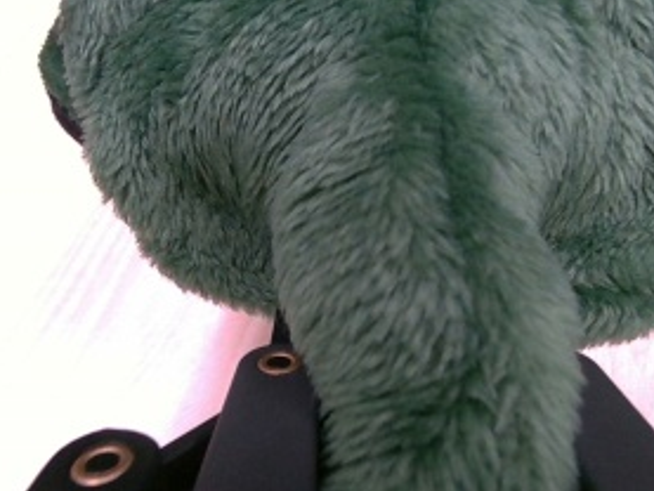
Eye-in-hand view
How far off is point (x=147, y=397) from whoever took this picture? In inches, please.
That's 8in.

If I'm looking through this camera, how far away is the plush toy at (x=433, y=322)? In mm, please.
It's about 62mm away.

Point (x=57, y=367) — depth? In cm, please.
Somewhere near 21cm.

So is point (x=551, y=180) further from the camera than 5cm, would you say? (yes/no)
yes

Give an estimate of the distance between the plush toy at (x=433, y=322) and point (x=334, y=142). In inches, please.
Just about 1in.

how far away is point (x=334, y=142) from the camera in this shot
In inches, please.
Its depth is about 3in.

